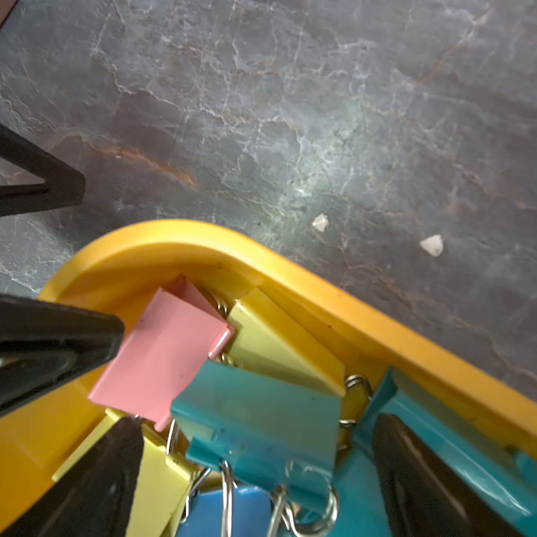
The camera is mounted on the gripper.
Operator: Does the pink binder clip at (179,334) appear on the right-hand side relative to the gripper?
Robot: No
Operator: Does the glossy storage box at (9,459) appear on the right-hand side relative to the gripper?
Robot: No
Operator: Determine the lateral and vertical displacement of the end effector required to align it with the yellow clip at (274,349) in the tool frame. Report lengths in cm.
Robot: 0.7 to the right; 1.2 up
